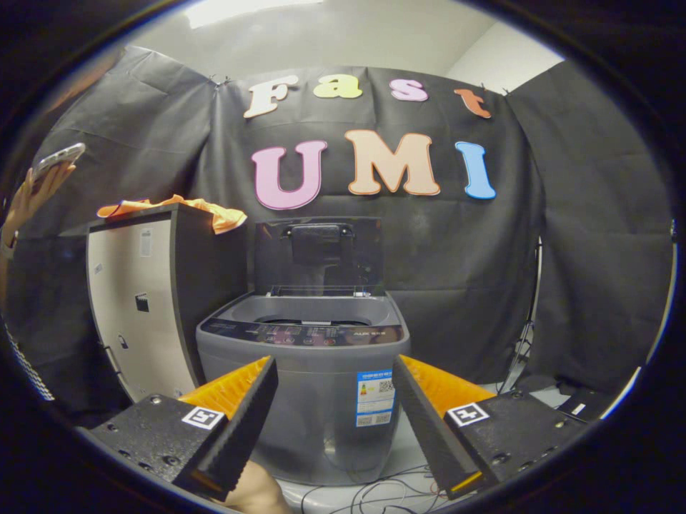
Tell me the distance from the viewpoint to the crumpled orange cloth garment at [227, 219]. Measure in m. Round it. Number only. 0.47
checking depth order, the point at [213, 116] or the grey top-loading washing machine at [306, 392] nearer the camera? grey top-loading washing machine at [306, 392]
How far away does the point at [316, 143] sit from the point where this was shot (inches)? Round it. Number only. 32
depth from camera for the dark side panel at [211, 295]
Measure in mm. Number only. 442
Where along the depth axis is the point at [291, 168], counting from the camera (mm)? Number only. 829
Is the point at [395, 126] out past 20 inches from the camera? Yes
